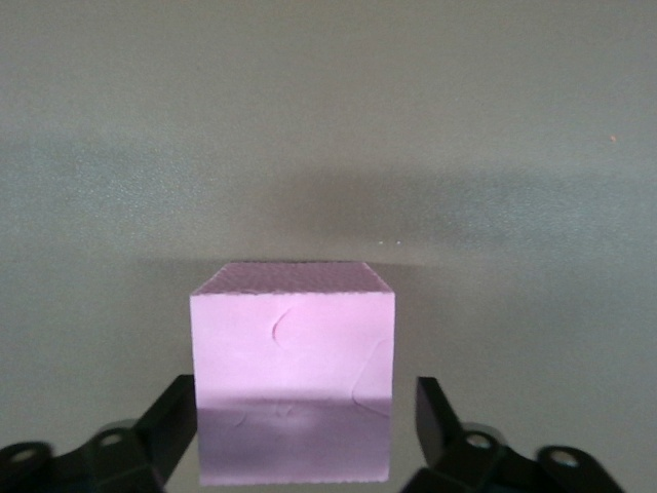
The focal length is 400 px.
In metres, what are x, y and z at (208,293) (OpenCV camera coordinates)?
(-0.036, 0.013, 0.118)

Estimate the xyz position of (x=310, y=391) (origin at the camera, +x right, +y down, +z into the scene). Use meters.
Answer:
(-0.007, 0.043, 0.122)

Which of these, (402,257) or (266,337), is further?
(402,257)

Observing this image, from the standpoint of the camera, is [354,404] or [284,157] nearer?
[354,404]

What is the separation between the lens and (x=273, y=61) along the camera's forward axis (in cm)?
16.4

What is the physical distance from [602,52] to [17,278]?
271mm

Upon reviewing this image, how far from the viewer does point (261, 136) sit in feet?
0.550

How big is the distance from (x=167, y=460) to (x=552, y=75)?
0.690ft

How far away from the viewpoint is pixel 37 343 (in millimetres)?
174

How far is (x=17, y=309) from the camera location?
172mm

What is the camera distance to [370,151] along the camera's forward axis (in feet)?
0.561

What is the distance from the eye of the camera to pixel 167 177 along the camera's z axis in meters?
0.168

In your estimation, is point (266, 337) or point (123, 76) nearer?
point (266, 337)

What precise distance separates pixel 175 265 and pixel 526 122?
0.543ft

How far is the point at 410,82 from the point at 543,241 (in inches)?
3.67

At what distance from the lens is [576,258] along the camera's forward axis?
0.182 m

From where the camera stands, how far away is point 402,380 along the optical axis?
0.186m
